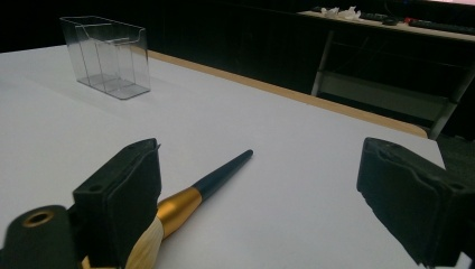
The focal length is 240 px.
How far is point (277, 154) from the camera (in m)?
0.299
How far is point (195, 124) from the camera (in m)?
0.340
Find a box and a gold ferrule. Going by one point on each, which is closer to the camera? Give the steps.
Box: pixel (94, 53), depth ~ 36.0 cm
Gold ferrule: pixel (177, 207), depth ~ 19.0 cm
Comparison: 19.0 < 36.0
Answer: gold ferrule
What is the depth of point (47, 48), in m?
0.557
